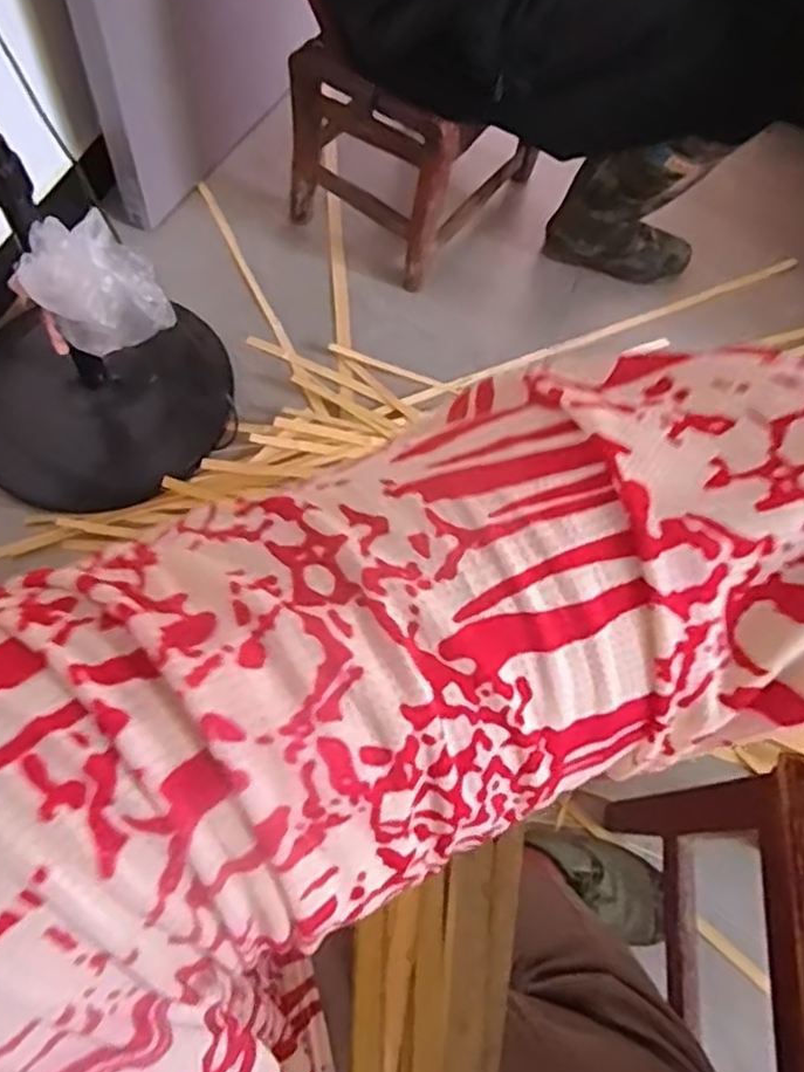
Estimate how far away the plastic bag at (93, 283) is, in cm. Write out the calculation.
Edge pixels: (34, 223), (147, 341)
Physical size ≈ 19.1 cm
Size in pixels = sqrt((147 - 34)^2 + (341 - 223)^2) = 163 px
Focal length ≈ 760 px
Depth = focal length * physical size / size in pixels = 760 * 19.1 / 163 = 89.1 cm
